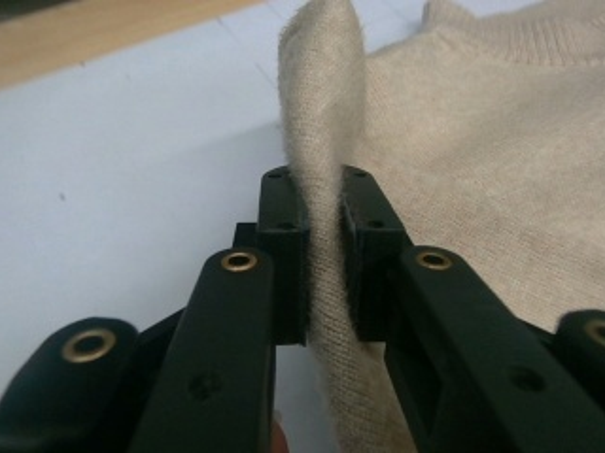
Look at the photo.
Q1. Camera distance of the spot at pixel (x=225, y=233)?
A1. 15.9 cm

Q2. Is the spot at pixel (x=38, y=263) nearer to the camera than the spot at pixel (x=186, y=29), or the other way round?
A2. the spot at pixel (x=38, y=263)

Q3. At what distance from the camera does the spot at pixel (x=8, y=234) appear?
A3. 15.8 cm

Q4. depth check: the spot at pixel (x=114, y=287) vs the spot at pixel (x=518, y=34), which is farther
A4. the spot at pixel (x=518, y=34)

Q5. Give me the depth of the spot at pixel (x=63, y=133).
A5. 18.7 cm

Q6. The spot at pixel (x=8, y=234) and the spot at pixel (x=38, y=263): distance?
A6. 2.1 cm

